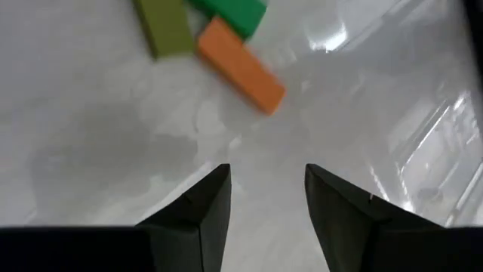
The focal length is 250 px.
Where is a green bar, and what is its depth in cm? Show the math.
Position in the image: (161, 13)
Opposite edges: (144, 31), (186, 19)
Apparent span = sqrt((186 - 144)^2 + (31 - 19)^2) = 44 px
Physical span: about 2.5 cm
Distance = focal length * physical span / apparent span = 250 * 2.5 / 44 = 14.2 cm
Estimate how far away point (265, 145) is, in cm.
19.5
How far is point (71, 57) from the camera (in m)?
0.13
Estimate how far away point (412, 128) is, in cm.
29.6
